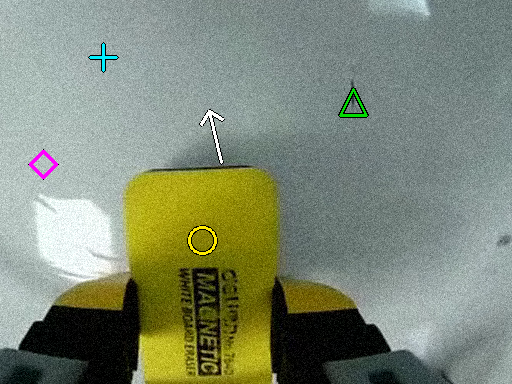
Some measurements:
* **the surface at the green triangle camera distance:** 14.2cm.
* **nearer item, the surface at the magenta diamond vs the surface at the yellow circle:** The surface at the yellow circle.
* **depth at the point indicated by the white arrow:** 13.4cm.
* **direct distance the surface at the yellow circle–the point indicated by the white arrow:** 6.3cm.
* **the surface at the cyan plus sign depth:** 12.6cm.
